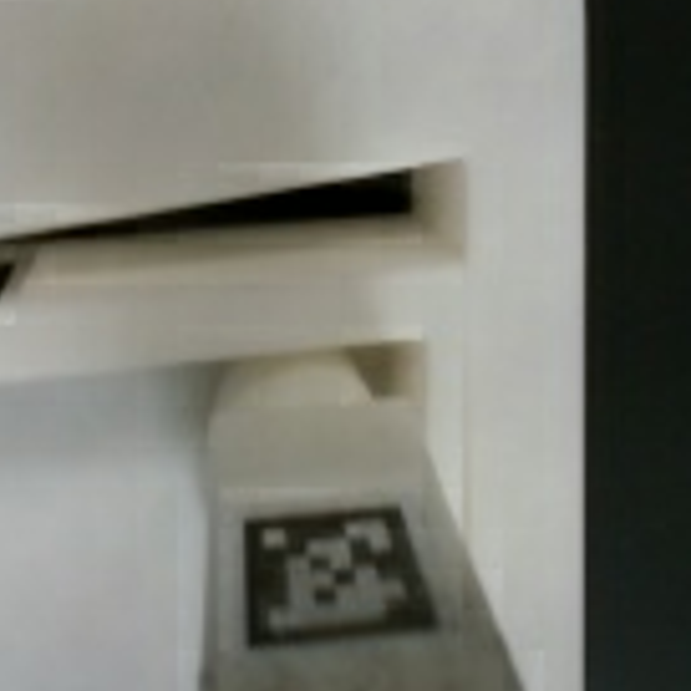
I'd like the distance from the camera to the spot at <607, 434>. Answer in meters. Looks like 0.17 meters.
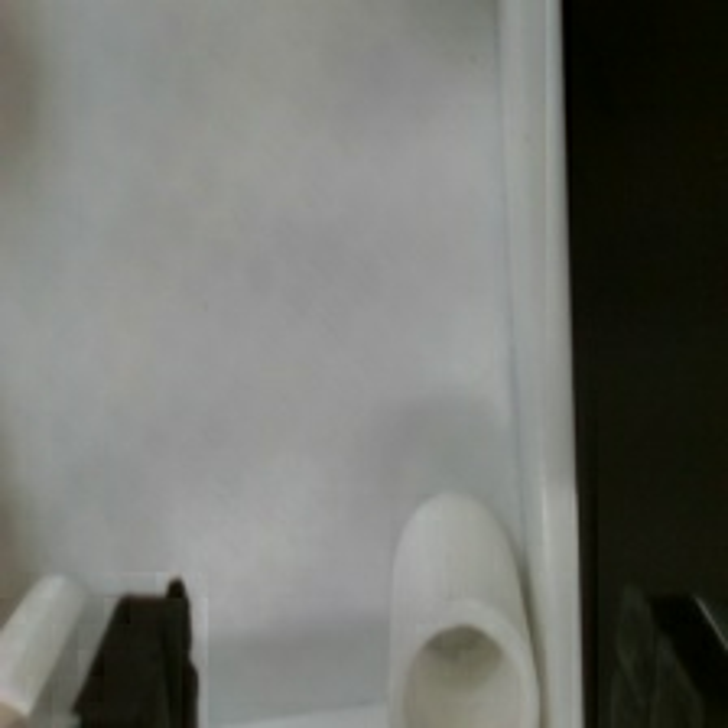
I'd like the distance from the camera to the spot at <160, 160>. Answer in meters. Looks like 0.12 meters.
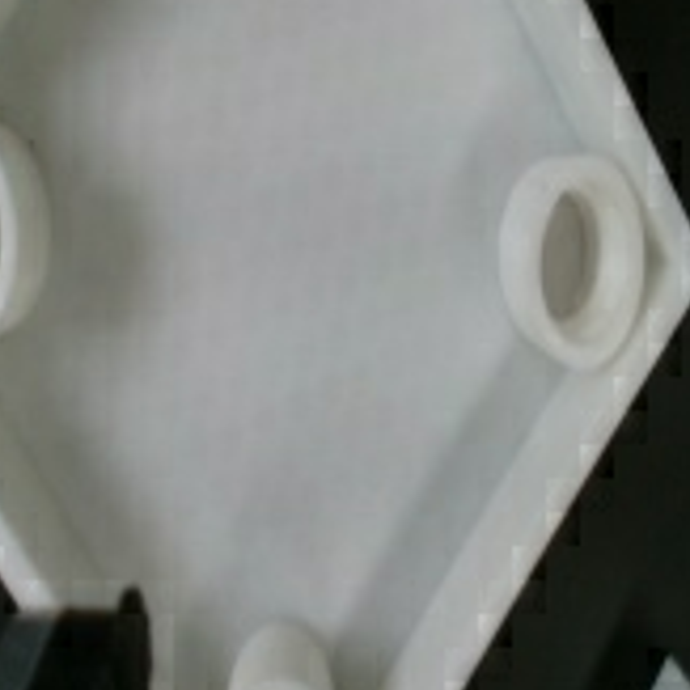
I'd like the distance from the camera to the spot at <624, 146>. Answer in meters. Looks like 0.17 meters.
